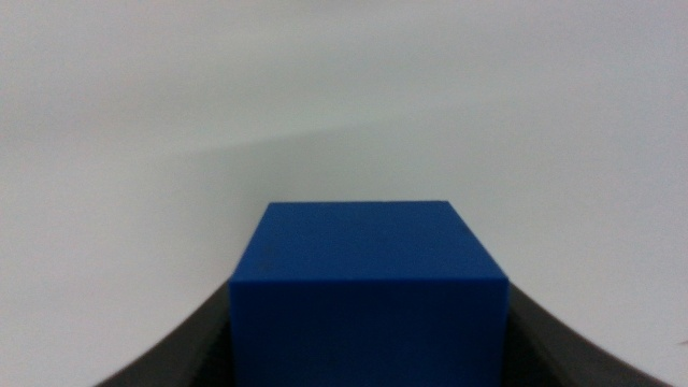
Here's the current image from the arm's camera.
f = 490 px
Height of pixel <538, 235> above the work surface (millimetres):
0
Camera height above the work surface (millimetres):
286
